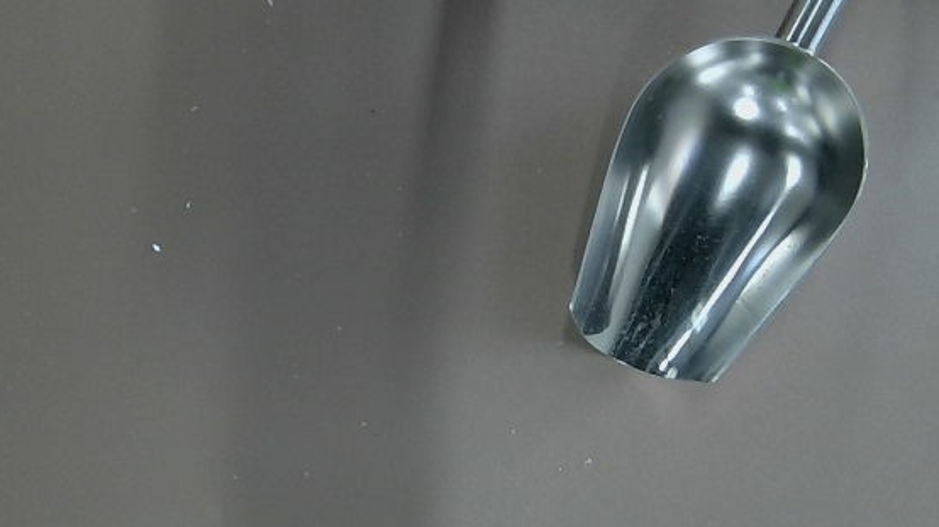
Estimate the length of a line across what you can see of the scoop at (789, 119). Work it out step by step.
Physical size ≈ 8.3 cm
Edge pixels: (689, 53), (865, 170)
Apparent size = √((865 - 689)² + (170 - 53)²) = 211 px
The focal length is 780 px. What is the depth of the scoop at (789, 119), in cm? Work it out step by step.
Distance = focal length · physical size / apparent size = 780 · 8.3 / 211 = 30.7 cm
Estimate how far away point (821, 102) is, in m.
0.31
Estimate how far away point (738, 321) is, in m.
0.33
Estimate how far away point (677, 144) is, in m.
0.32
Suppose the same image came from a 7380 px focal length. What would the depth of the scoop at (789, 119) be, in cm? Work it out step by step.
Distance = focal length · physical size / apparent size = 7380 · 8.3 / 211 = 290.3 cm
